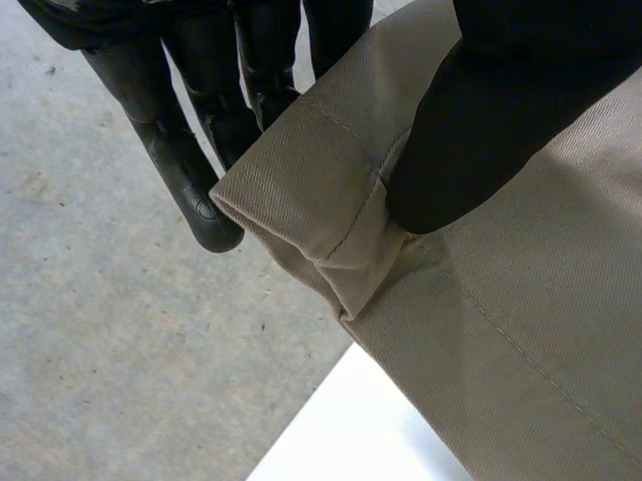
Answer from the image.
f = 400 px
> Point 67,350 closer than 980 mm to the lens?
Yes
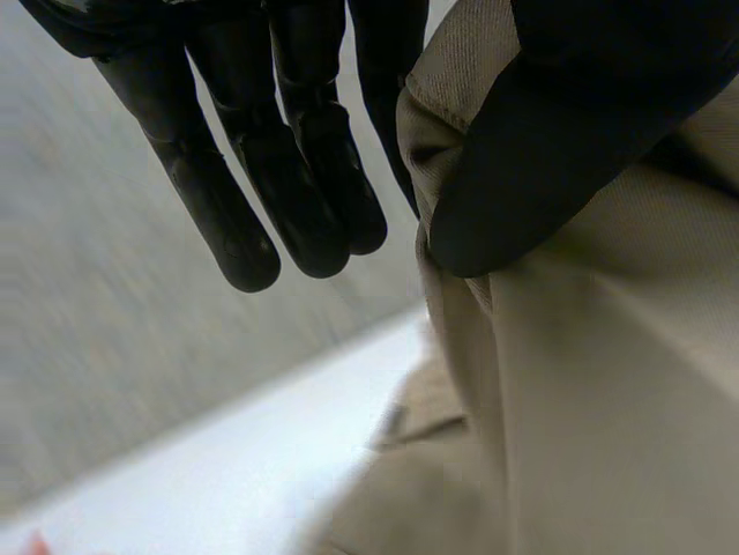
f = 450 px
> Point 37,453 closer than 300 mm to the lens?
No
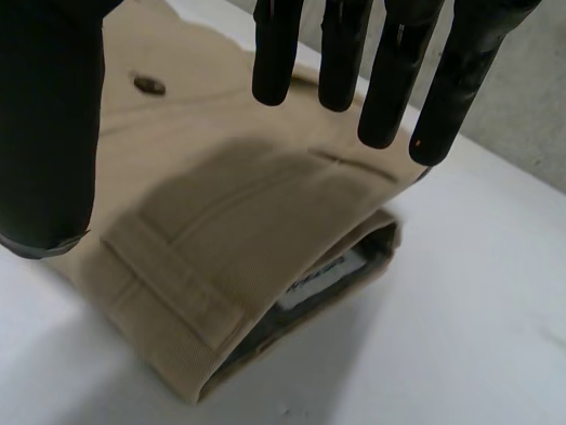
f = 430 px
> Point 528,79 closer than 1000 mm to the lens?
Yes
